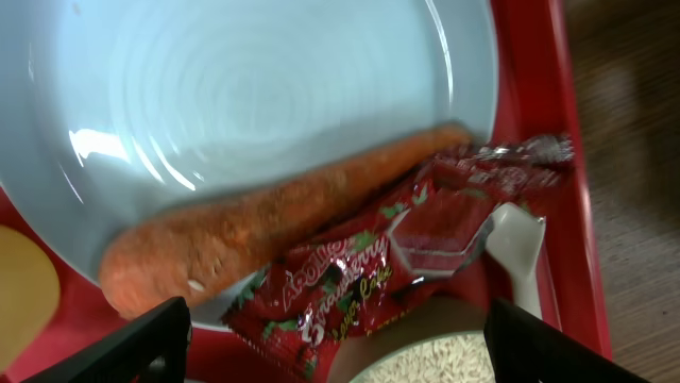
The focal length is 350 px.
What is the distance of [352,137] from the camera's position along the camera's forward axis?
0.15 meters

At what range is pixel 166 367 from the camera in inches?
3.28

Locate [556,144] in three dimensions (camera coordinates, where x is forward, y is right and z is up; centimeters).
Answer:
(11.0, 6.9, 1.6)

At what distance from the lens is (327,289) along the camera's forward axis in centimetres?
12.3

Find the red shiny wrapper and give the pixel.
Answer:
(393,265)

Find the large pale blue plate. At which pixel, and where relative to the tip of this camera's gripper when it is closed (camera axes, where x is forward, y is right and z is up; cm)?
(266,86), offset (4.4, -2.9, 7.7)

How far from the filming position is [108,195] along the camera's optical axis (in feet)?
0.47

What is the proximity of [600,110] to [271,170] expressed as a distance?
154 mm

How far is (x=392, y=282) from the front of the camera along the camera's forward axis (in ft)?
0.42

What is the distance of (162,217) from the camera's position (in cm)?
12.5

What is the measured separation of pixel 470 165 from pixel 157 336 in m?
0.10

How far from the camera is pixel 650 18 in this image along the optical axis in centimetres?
15.1

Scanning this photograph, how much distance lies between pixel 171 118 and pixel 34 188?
0.188 ft

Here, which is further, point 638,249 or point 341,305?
point 638,249

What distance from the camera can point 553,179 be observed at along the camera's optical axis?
11.2 centimetres

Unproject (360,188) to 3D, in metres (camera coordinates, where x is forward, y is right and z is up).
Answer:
(0.126, 0.007, 0.001)

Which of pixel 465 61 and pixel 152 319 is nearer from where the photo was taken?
pixel 152 319

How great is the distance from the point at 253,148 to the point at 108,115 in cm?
5.8

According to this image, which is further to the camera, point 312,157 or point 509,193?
point 312,157
